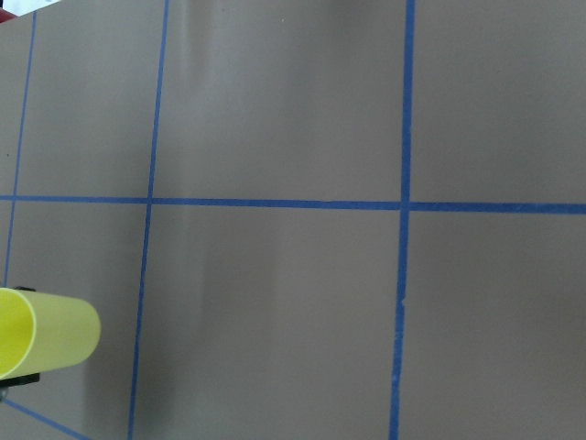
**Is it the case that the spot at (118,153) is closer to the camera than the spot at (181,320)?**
nope

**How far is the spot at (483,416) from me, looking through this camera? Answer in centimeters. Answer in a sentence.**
Looking through the camera, the spot at (483,416) is about 40.5 cm away.

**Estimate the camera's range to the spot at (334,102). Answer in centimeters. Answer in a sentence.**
The z-distance from the camera to the spot at (334,102) is 51.2 cm.

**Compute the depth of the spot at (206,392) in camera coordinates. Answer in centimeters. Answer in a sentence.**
From where the picture was taken, the spot at (206,392) is about 57.4 cm away.

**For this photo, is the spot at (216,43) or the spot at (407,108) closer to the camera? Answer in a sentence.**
In the depth comparison of the spot at (216,43) and the spot at (407,108), the closer one is the spot at (407,108).

